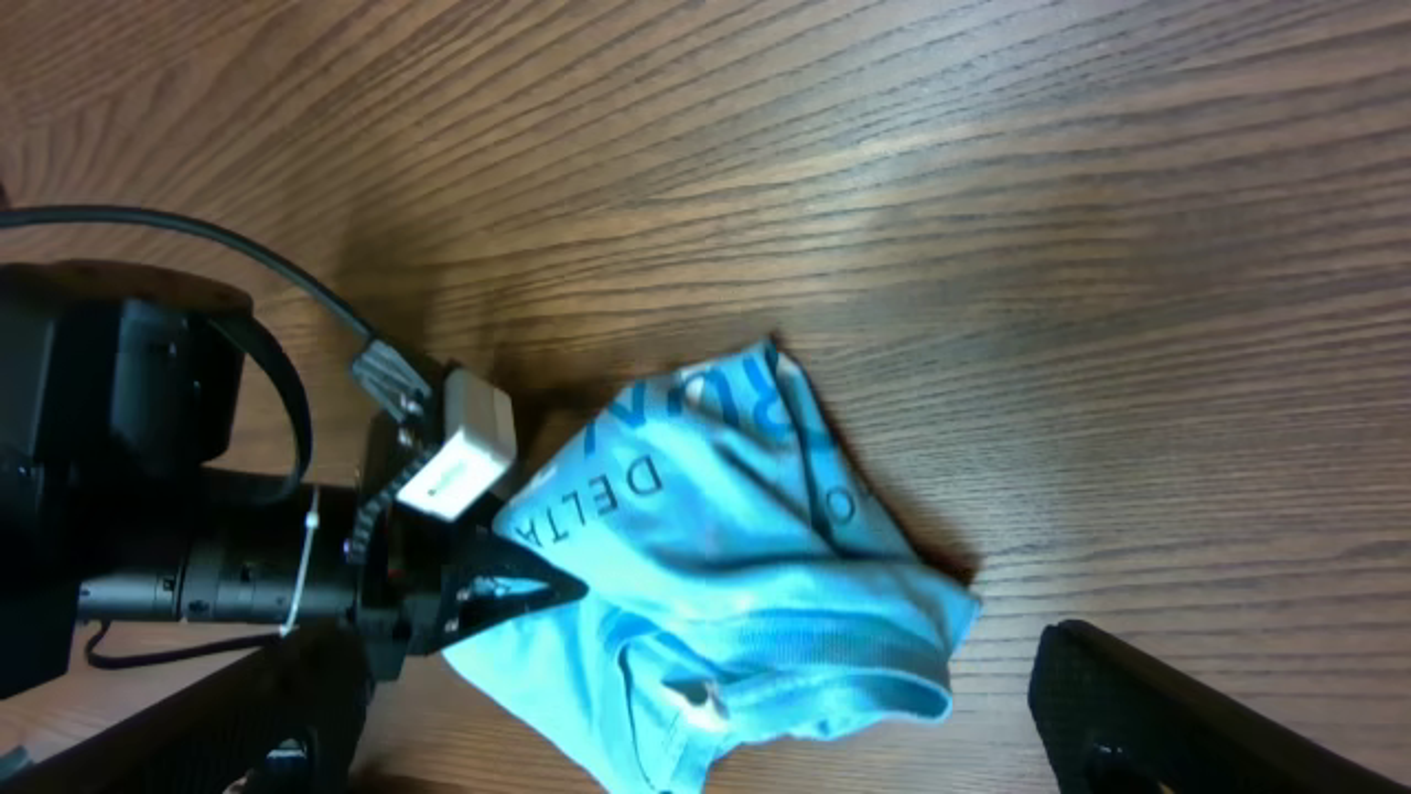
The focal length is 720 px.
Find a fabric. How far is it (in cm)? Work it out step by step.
Position in the image: (766, 627)
Edge pixels: (569, 443), (793, 736)
Apparent span = √((793 − 569)² + (736 − 443)²) = 369 px
Physical span ≈ 14.8 cm
Distance from the camera = focal length × physical span ÷ apparent span = 720 × 14.8 ÷ 369 = 28.9 cm
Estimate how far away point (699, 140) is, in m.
0.274
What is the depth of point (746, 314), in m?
0.293
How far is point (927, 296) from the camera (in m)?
0.264
